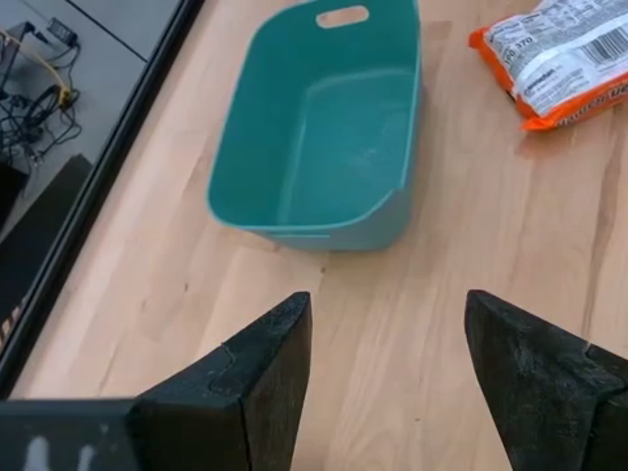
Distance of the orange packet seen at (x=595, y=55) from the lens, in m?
Around 0.275 meters.

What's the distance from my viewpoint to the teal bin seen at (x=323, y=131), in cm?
Around 39.9 centimeters.

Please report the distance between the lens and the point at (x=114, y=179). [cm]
Around 51.6 centimeters.

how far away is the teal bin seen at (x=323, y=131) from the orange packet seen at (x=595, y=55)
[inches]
Around 8.8 inches.

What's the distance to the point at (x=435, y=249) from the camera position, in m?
Around 0.309 meters.

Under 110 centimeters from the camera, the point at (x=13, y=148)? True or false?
False.

